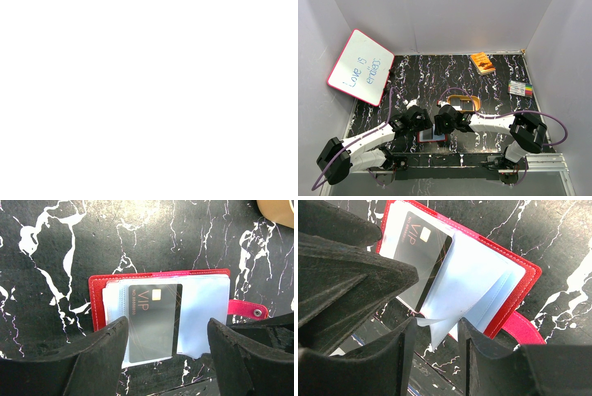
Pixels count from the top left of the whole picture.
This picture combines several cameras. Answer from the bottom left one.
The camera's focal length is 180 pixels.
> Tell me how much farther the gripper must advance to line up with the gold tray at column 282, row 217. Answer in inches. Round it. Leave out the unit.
4
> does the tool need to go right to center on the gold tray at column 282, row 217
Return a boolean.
true
